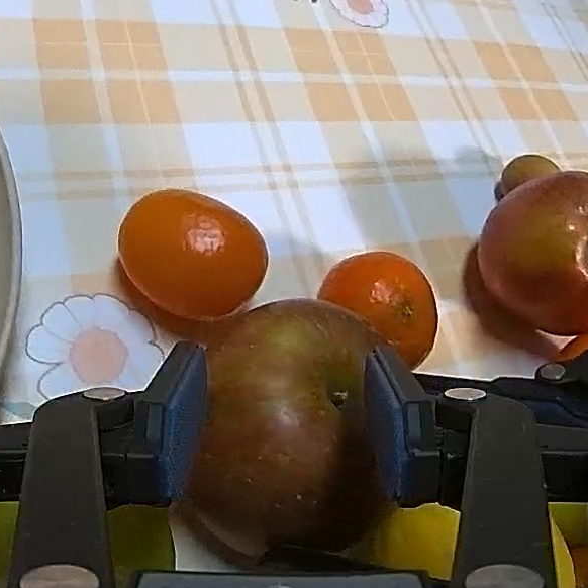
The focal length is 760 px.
Would the horizontal pixel coordinate of the centre be larger than that of the orange @ (187, 249)? yes
With the least rotation, the arm should get the orange @ (187, 249) off the edge of the image. Should the camera yaw left or right? right
